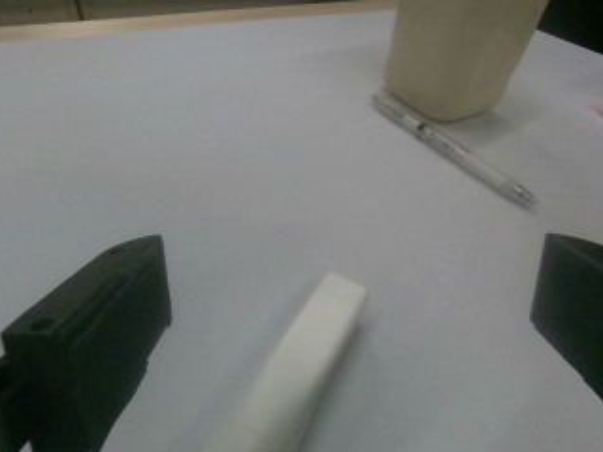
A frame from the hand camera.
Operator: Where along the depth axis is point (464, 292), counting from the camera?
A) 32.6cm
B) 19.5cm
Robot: B) 19.5cm
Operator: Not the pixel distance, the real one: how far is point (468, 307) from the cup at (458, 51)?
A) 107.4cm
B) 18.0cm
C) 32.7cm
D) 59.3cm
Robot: B) 18.0cm
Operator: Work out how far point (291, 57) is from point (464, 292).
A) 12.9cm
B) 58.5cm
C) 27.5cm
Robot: C) 27.5cm
